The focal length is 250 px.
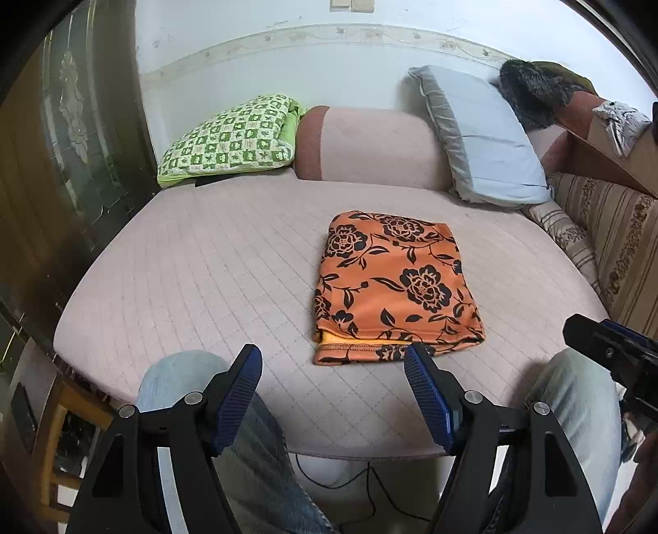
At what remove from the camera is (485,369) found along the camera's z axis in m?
0.33

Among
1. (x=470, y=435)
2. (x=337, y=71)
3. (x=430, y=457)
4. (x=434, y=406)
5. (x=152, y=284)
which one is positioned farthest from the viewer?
(x=337, y=71)

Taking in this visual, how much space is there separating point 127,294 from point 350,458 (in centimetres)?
51.3

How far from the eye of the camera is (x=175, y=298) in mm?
416

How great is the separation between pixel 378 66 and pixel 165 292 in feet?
3.14

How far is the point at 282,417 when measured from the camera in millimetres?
281

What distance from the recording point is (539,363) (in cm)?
31.8

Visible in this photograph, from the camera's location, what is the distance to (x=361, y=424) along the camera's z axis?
27.9cm

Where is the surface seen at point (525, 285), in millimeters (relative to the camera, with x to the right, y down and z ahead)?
(460, 28, 471)

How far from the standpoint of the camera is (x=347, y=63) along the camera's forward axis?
674mm

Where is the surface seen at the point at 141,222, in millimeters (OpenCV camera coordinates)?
(-574, -158, 605)

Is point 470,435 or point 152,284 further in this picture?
point 152,284

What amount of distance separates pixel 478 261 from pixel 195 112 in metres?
1.13

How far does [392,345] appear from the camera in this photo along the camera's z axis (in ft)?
1.07

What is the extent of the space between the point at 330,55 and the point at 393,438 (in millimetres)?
1060

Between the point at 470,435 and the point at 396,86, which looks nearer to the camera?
the point at 470,435

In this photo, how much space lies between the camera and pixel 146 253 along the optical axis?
0.51m
